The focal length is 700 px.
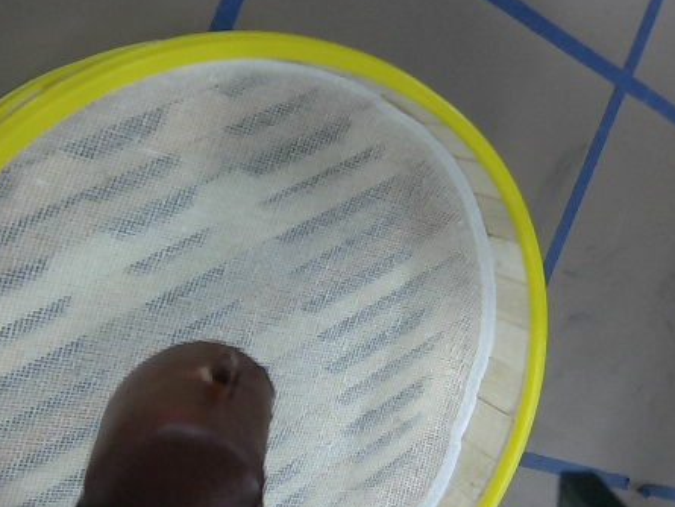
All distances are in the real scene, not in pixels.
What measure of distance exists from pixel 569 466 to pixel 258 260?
0.33 metres

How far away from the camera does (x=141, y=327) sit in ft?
0.74

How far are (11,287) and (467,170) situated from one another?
153mm

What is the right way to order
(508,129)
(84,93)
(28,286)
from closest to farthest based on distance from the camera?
1. (84,93)
2. (28,286)
3. (508,129)

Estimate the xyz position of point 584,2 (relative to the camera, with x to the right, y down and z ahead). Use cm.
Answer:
(13.8, -14.1, 40.1)

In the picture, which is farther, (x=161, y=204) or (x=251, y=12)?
(x=251, y=12)

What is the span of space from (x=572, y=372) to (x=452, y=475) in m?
0.21

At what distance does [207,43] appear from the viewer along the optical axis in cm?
18.2

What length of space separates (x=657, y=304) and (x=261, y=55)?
1.277 feet

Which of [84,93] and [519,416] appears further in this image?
[519,416]

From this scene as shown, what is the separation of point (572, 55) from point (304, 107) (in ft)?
0.77

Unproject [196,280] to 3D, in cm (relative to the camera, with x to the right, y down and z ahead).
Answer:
(-4.7, 0.9, 23.2)

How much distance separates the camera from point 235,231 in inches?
9.25

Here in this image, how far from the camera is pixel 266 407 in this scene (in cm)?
14.8

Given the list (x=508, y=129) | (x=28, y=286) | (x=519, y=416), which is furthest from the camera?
(x=508, y=129)

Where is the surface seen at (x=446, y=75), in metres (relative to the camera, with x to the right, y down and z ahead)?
(0.056, -0.092, 0.366)

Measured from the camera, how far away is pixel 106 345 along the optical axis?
222 mm

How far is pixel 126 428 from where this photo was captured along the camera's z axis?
5.17 inches

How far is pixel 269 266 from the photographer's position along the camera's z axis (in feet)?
0.80

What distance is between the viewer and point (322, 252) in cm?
25.2

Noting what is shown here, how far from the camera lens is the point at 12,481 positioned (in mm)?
215

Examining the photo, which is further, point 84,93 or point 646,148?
point 646,148

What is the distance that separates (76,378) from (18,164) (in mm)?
71
